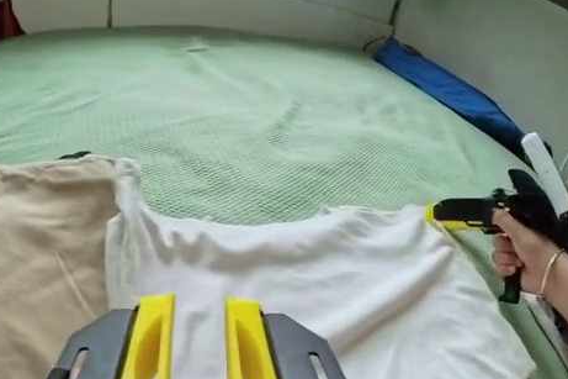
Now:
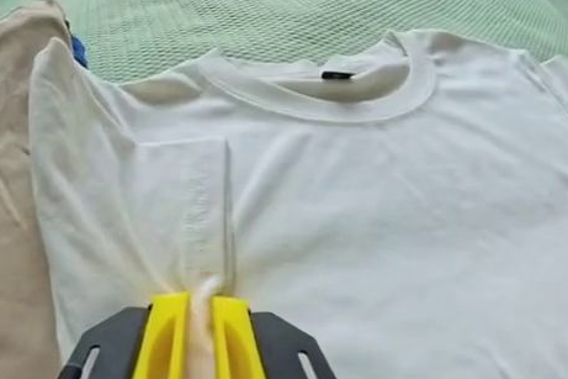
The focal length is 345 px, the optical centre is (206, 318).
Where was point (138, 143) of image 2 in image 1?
[163, 288]
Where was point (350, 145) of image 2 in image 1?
[291, 302]
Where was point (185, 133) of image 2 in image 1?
[191, 284]
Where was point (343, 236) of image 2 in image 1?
hidden
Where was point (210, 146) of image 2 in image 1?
[207, 296]
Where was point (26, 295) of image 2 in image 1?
out of view
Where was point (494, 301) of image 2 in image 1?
out of view
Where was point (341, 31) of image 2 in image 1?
[294, 208]
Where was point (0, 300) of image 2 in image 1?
out of view
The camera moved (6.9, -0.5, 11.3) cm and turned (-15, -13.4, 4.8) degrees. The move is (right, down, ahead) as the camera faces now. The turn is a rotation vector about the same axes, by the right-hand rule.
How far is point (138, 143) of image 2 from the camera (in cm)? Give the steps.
Match in image 1: (163, 288)
Lens distortion: too large to triangulate
Depth by eye ≈ 19.4 cm
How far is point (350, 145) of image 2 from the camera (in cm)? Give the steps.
Match in image 1: (291, 302)
Lens distortion: too large to triangulate
Depth by eye ≈ 18.9 cm
